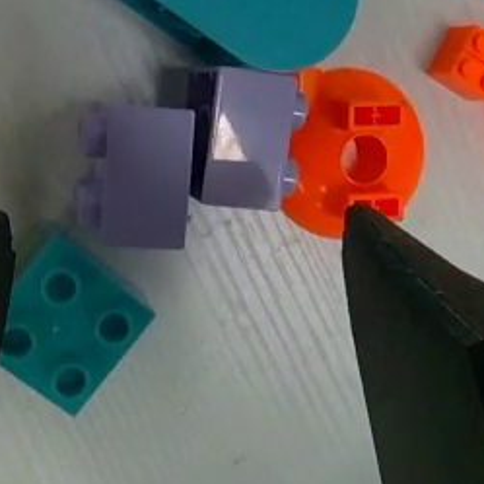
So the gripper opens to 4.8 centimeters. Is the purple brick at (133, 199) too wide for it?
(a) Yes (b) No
b
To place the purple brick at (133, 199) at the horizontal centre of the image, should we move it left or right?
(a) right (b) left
a
